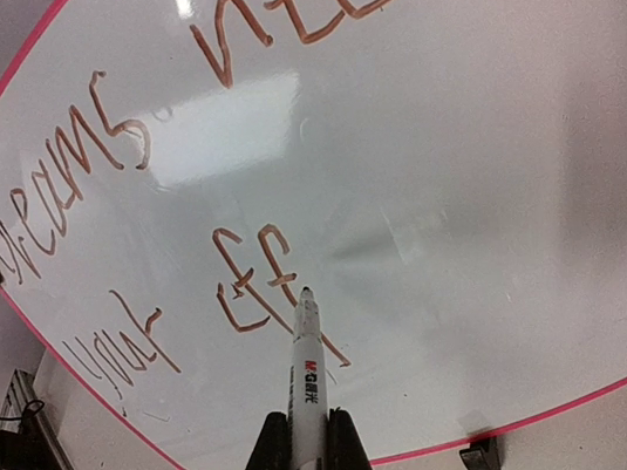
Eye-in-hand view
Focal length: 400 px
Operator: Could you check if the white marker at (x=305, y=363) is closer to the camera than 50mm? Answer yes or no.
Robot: no
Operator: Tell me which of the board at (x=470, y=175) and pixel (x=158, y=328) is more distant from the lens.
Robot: pixel (x=158, y=328)
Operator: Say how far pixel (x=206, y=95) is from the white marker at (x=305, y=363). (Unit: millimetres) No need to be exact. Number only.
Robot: 98
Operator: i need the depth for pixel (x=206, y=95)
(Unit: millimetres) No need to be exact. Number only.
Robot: 137
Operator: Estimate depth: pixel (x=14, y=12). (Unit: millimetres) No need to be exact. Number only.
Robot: 481
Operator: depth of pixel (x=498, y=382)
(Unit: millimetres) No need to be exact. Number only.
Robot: 178
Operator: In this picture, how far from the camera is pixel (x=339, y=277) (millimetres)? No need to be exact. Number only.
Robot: 164
